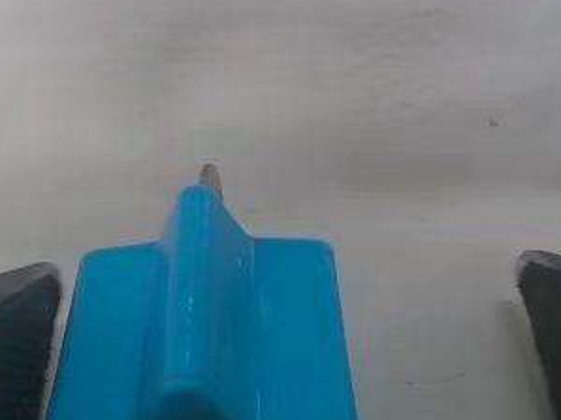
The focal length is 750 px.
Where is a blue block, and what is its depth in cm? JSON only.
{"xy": [206, 334], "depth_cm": 7.3}
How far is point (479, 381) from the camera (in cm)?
10.0
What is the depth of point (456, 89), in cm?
14.8
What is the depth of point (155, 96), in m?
0.15
